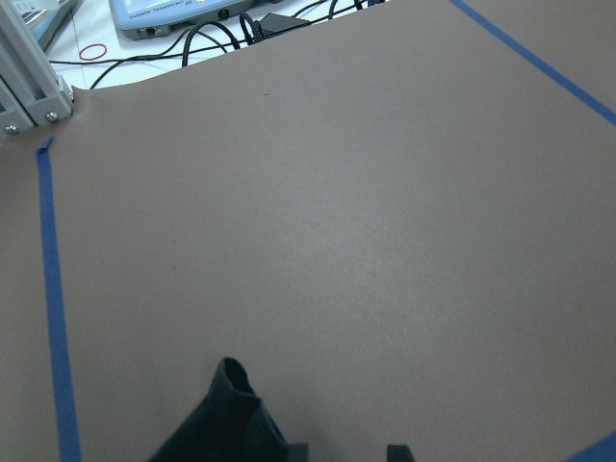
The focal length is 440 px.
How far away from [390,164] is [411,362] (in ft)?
0.475

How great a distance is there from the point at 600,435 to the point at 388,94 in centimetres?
27.0

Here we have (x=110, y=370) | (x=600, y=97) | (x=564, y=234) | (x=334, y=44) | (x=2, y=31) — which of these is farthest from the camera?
(x=334, y=44)

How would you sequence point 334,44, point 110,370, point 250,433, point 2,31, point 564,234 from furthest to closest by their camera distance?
1. point 334,44
2. point 2,31
3. point 564,234
4. point 110,370
5. point 250,433

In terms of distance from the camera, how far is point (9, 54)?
0.325 m

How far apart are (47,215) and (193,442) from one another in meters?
0.205

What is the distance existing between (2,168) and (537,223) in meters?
0.396

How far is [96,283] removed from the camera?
0.920ft

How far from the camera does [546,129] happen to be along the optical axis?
1.062 ft

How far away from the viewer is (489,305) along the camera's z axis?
24.7 centimetres

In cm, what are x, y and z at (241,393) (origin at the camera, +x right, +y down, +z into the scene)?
(-3.4, 8.0, 21.9)

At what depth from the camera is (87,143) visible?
36.1 cm

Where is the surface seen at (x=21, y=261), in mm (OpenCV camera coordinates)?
(-192, 21, 296)

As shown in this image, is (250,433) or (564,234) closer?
(250,433)

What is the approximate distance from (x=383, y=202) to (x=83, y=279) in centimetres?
20.0

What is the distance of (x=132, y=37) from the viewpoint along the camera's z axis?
0.654 metres

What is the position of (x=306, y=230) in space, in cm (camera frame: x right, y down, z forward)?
(-0.2, 0.1, 29.0)

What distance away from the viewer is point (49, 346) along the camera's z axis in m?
0.257

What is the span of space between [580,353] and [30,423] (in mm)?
287

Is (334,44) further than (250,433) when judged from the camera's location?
Yes

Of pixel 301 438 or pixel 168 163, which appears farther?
pixel 168 163

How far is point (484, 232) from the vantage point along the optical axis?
0.905 ft

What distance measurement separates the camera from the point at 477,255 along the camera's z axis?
26.6cm
